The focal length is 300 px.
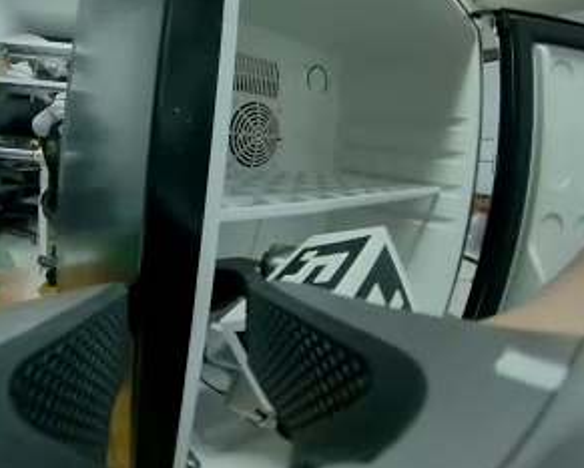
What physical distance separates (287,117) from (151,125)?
0.335 m

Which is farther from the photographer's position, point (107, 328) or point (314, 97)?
point (314, 97)

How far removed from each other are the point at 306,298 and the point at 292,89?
1.199ft

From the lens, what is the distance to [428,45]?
35.8 centimetres

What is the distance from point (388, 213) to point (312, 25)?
10.76 inches

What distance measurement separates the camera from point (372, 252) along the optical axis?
0.169 m

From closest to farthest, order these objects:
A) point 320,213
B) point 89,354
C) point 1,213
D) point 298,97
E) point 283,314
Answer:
point 89,354 → point 283,314 → point 298,97 → point 320,213 → point 1,213

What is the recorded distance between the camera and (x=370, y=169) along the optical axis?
45.6 centimetres

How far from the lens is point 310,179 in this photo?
1.136 feet

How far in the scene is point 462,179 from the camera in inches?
14.91

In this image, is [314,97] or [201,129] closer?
[201,129]

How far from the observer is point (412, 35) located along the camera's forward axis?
0.340 m

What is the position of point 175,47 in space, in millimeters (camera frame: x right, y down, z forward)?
(-35, -59, 79)

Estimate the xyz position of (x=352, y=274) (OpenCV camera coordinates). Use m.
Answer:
(0.028, 0.019, 0.154)

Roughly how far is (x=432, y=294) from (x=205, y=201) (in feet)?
1.318

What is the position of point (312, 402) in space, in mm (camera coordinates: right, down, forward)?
(7, 46, 87)

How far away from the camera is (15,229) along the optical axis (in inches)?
80.48

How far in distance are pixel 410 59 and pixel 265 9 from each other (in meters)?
0.219

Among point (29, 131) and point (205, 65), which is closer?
point (205, 65)

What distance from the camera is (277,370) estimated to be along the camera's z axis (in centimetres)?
10.0

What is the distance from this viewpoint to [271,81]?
364 mm

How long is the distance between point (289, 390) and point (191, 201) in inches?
2.58

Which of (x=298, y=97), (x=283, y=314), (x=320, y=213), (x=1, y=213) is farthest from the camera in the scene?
(x=1, y=213)
